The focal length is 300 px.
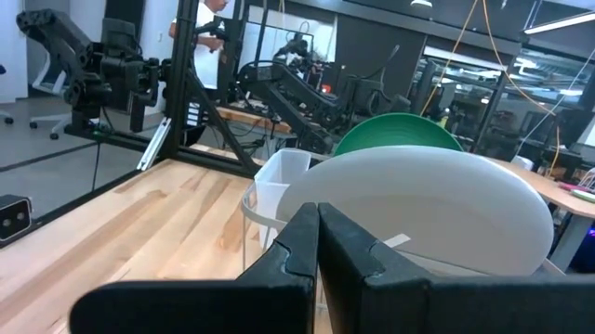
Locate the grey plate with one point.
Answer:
(437, 204)

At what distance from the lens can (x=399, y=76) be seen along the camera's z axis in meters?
3.933

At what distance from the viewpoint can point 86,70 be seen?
2.259 feet

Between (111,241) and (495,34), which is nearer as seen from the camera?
(111,241)

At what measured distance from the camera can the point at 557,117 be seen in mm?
3312

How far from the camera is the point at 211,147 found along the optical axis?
3.107ft

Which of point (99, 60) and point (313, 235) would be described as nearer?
point (313, 235)

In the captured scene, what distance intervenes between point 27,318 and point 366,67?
4155 mm

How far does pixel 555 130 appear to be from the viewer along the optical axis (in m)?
3.330

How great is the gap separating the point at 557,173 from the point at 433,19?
225.5 cm

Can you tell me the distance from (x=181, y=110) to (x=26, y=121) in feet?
9.614

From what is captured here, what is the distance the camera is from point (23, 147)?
7.290ft

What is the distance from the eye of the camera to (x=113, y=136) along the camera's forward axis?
797mm

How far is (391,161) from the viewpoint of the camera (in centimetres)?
23.1

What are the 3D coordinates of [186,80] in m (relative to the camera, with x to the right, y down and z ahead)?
(-0.271, -0.209, 0.746)

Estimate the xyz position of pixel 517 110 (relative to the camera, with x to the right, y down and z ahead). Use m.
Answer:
(2.663, -0.649, 3.607)

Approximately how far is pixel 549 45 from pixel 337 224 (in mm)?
4798

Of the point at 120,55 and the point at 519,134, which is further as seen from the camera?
the point at 519,134
